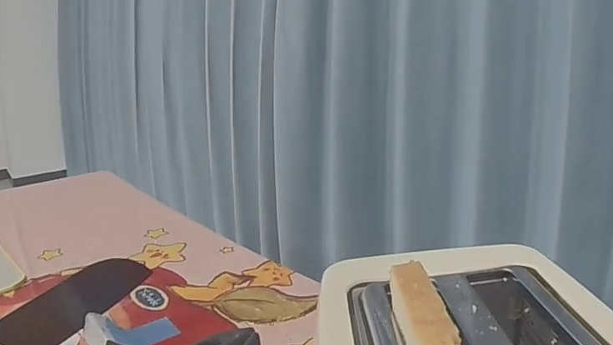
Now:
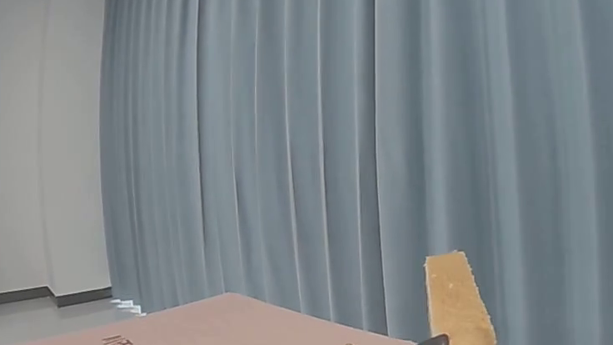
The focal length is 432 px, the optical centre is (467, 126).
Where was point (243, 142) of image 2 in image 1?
[170, 23]
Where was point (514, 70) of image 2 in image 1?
out of view
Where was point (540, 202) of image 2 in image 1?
[427, 105]
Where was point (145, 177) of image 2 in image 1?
[92, 60]
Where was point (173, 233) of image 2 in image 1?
[113, 116]
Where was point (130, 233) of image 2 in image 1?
[80, 116]
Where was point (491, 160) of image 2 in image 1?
[387, 54]
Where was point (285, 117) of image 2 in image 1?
out of view
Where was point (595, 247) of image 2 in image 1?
[475, 162]
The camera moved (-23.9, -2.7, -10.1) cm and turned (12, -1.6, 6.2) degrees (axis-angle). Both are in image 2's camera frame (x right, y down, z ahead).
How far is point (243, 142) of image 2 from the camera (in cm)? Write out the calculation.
Same point in image 1: (170, 23)
Lens distortion: too large to triangulate
Estimated depth ≈ 169.6 cm
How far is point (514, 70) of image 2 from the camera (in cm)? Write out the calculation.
Same point in image 1: out of view, so can't triangulate
Estimated depth ≈ 109.2 cm
